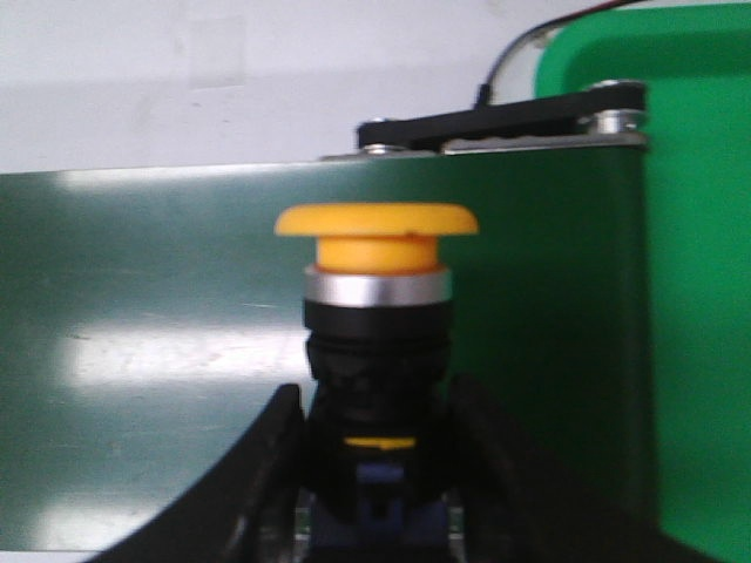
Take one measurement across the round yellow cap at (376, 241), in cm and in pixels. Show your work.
Physical size ≈ 1.2 cm
Edges: (376, 203), (376, 273)
Apparent size = 273 - 203 = 70 px
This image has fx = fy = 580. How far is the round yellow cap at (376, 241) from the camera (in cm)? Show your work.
Distance from the camera = focal length × physical size / apparent size = 580 × 1.2 / 70 = 9.9 cm
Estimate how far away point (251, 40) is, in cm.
32.1
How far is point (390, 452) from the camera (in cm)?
9.1
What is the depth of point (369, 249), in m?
0.094
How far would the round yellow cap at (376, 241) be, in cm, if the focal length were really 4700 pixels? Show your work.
Distance from the camera = focal length × physical size / apparent size = 4700 × 1.2 / 70 = 80.6 cm
